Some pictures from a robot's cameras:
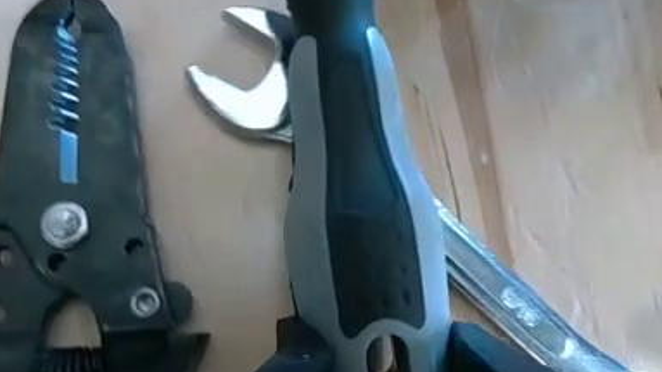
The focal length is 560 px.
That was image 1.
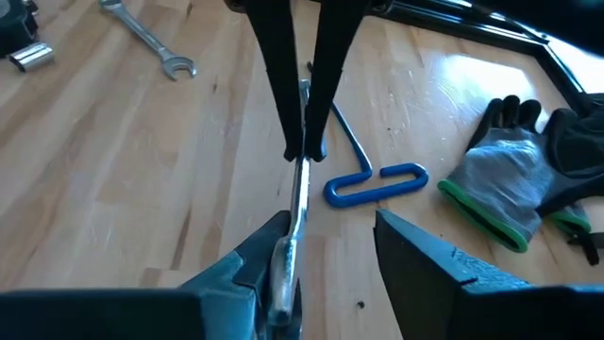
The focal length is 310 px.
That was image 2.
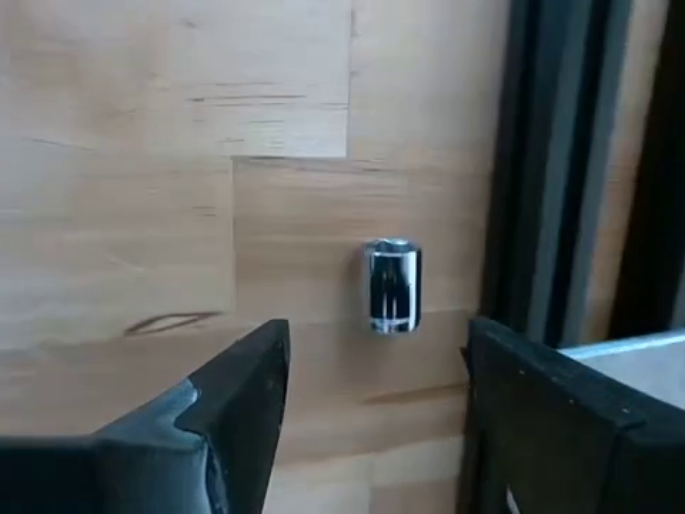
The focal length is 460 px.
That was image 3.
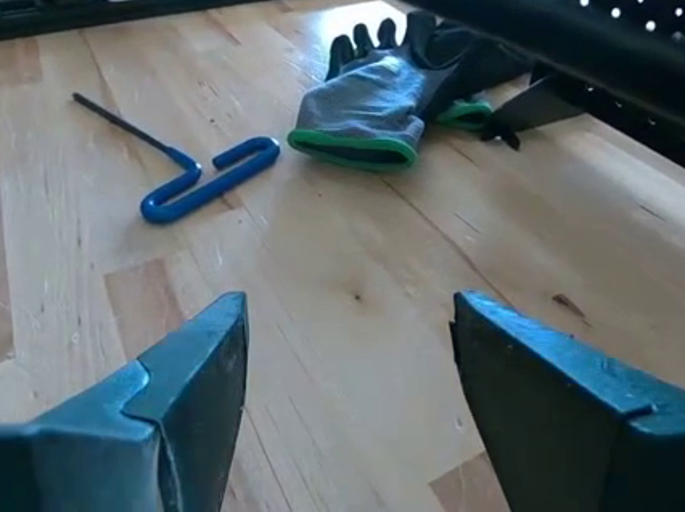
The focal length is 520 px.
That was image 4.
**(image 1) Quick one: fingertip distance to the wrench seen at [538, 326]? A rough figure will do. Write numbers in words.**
thirty-seven millimetres

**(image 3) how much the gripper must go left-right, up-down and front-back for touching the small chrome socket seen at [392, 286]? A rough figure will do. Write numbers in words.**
four millimetres right; six millimetres up; sixteen millimetres forward

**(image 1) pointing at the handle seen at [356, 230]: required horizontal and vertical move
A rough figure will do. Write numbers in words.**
eight millimetres left; twenty-five millimetres up

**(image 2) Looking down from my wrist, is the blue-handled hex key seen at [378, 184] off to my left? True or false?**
false

